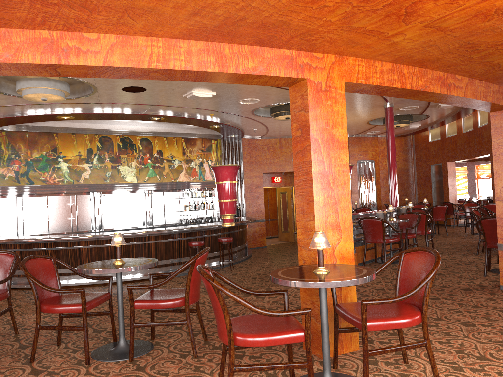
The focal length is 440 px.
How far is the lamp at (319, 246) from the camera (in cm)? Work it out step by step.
Endpoints: (321, 230), (318, 274)
True span: about 26.9 cm
Span in pixels = sqrt((321 - 318)^2 + (274 - 230)^2) = 44 px
Distance from the camera = focal length * true span / span in pixels = 440 * 26.9 / 44 = 269.0 cm
